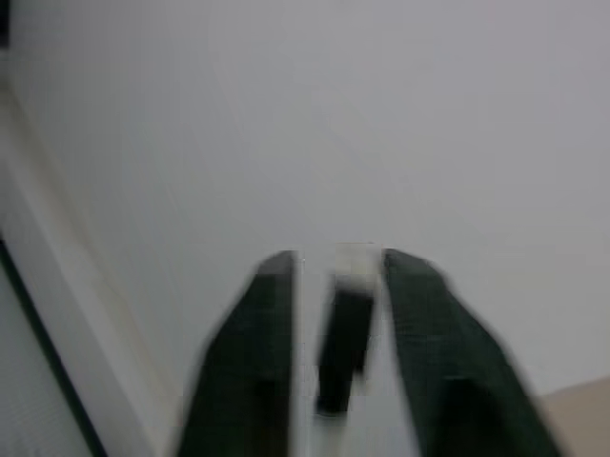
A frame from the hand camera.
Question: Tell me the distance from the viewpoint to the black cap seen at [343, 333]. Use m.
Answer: Approximately 0.091 m.

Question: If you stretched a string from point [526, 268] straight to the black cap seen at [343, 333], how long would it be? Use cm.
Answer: Roughly 50.0 cm in a straight line.

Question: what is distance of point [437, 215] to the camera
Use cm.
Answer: The depth is 55.4 cm.

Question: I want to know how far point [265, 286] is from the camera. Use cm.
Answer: Somewhere near 8.0 cm.

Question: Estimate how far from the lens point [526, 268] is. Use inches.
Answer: Around 19.7 in.

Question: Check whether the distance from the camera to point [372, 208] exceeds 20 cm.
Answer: Yes

